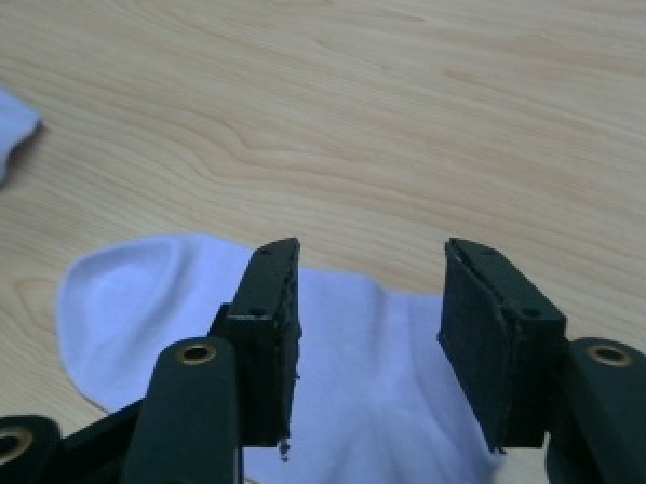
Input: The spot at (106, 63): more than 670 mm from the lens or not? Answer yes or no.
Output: no
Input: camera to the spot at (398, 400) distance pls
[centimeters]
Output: approx. 16 cm
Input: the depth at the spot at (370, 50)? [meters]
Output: approx. 0.30 m
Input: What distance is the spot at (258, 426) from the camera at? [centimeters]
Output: approx. 8 cm
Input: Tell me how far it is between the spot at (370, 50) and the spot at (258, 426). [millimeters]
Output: approx. 276 mm
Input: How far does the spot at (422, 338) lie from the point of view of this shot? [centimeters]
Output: approx. 17 cm
